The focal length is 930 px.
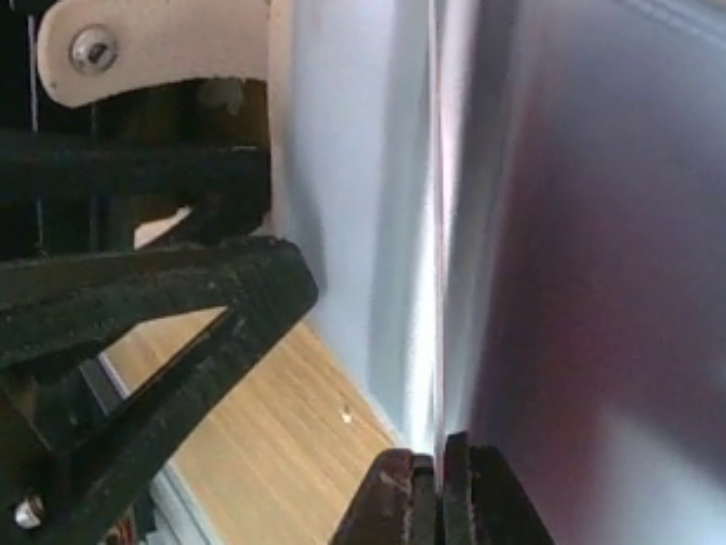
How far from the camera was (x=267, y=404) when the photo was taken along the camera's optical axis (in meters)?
0.259

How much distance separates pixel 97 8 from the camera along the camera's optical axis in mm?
172

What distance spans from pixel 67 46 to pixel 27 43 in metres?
0.049

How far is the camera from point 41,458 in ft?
0.579

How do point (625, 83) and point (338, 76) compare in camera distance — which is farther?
point (338, 76)

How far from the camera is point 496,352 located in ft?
0.445

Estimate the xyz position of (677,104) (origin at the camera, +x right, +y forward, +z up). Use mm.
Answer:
(34, 96, 18)

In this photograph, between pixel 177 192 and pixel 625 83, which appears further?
pixel 177 192

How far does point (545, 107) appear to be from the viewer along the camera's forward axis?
11.6cm

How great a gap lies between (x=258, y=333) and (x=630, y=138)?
0.298ft

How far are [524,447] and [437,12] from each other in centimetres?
6.4

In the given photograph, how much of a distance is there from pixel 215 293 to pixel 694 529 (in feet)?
0.297

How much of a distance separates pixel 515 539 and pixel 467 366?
0.068 meters

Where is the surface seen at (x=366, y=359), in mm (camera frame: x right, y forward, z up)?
(1, 166, -15)

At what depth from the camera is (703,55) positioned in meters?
0.091

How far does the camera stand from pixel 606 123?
0.106 metres

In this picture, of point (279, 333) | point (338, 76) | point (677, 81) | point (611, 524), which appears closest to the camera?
point (677, 81)

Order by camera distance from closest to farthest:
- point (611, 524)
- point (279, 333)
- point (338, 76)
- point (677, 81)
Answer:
point (677, 81) → point (611, 524) → point (338, 76) → point (279, 333)

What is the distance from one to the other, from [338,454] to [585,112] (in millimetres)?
130

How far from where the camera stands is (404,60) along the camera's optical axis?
13.7 cm

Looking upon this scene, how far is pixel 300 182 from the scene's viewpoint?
176 millimetres

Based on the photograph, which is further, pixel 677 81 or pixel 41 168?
pixel 41 168

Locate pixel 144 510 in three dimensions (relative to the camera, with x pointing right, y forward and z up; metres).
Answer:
(-0.098, 0.442, -0.107)
